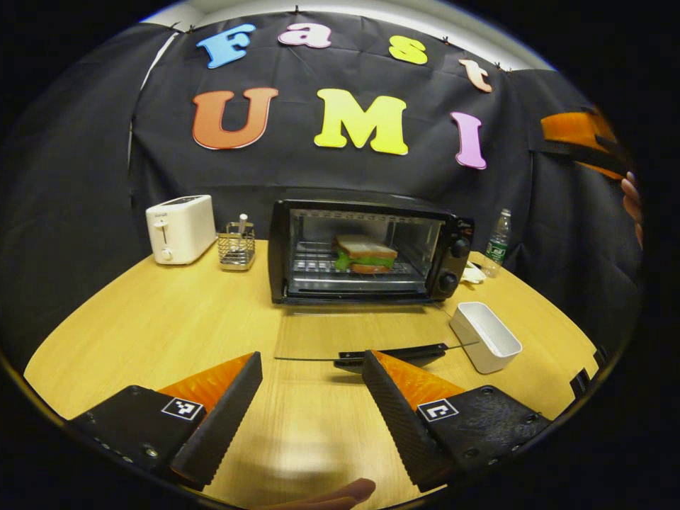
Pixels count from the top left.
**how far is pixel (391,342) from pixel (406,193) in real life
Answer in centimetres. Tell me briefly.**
As the crow flies, pixel (406,193) to pixel (391,342) is 60.2 cm.

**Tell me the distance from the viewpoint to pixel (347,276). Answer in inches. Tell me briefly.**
The distance between the lens and pixel (347,276) is 15.6 in.

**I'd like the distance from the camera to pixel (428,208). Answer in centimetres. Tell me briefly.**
Looking through the camera, pixel (428,208) is about 34.0 cm away.

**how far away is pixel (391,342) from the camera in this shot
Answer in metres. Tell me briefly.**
The distance between the lens and pixel (391,342) is 0.303 m.

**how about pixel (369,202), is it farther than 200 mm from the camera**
Yes.

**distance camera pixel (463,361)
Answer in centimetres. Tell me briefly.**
The range from the camera to pixel (463,361) is 25.9 cm.

